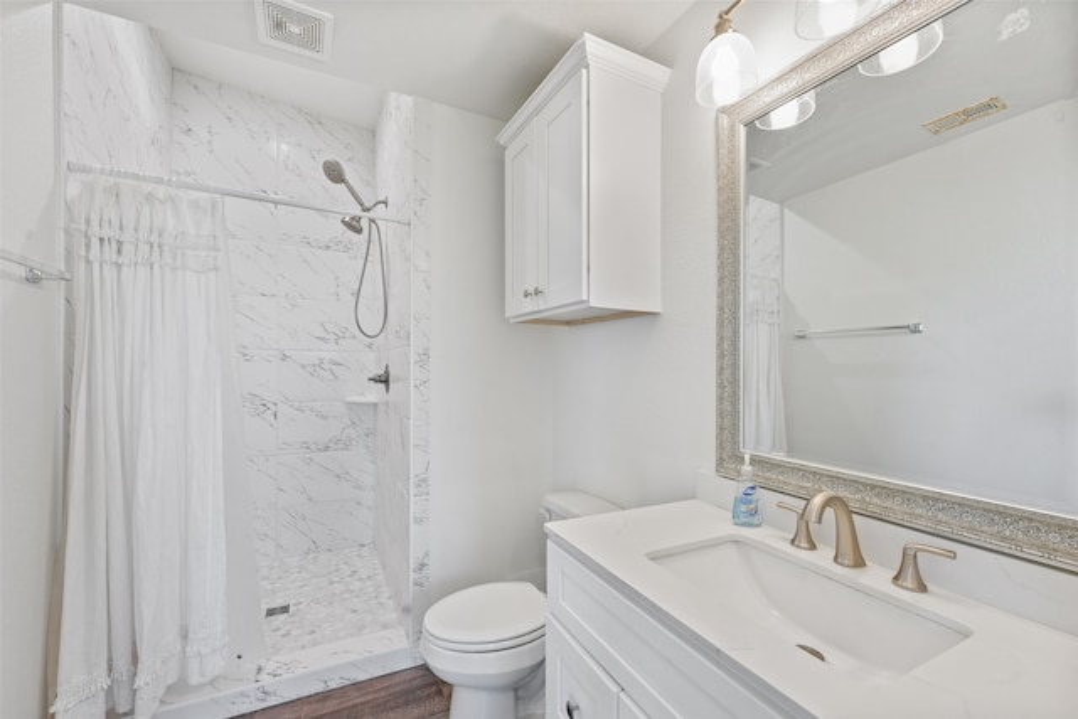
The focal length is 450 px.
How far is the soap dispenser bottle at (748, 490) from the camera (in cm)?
112.7
